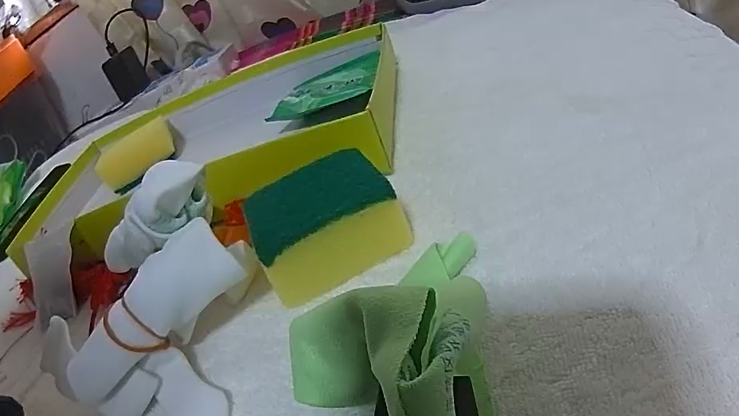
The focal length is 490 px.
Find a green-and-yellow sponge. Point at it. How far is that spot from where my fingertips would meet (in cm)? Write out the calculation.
Where the fingertips would meet: at (422, 403), depth ~ 12.9 cm
Green-and-yellow sponge: at (326, 221), depth ~ 16.6 cm
Forward = object depth - fingertip depth = 16.6 - 12.9 = 3.7 cm
Right of the fingertips ~ -3.2 cm
Down from the fingertips ~ -5.3 cm
Total distance = sqrt(forward**2 + right**2 + down**2) = sqrt(3.7**2 + (-3.2)**2 + (-5.3)**2) = 7.2 cm
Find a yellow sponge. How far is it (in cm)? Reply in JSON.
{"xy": [123, 163], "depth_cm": 30.4}
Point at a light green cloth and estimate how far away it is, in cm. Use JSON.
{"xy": [402, 339], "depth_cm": 10.8}
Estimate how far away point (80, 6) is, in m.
0.516
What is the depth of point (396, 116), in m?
0.272
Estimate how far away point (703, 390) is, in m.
0.111
